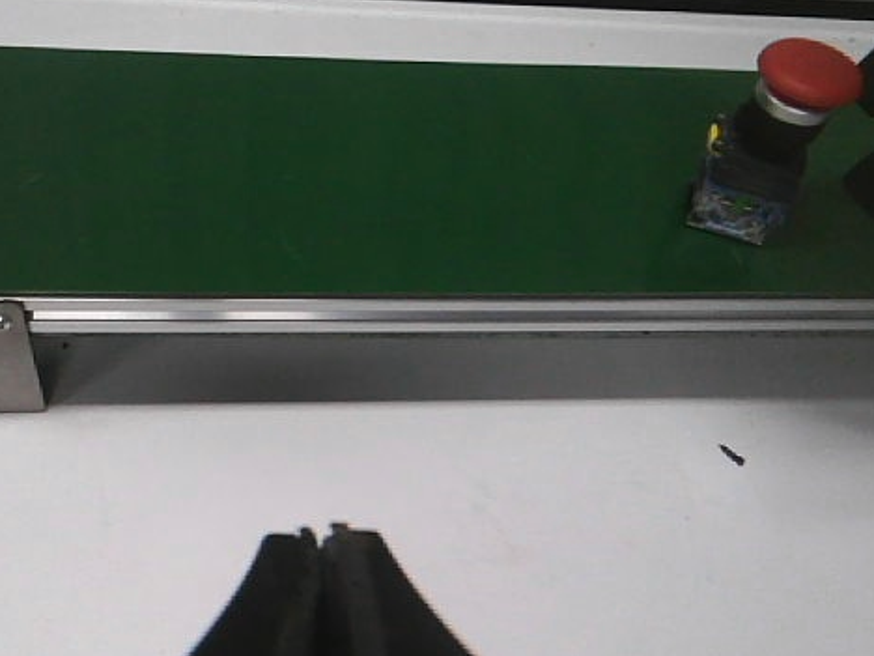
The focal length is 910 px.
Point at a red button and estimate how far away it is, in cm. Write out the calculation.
Location: (809, 73)
Opposite edges: (759, 62), (861, 87)
Size in pixels = √((861 − 759)² + (87 − 62)²) = 105 px
Real size ≈ 3.8 cm
Distance from the camera = focal length × real size / size in pixels = 910 × 3.8 / 105 = 32.9 cm
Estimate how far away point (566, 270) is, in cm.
36.7
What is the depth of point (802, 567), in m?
0.379
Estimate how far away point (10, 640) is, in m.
0.329
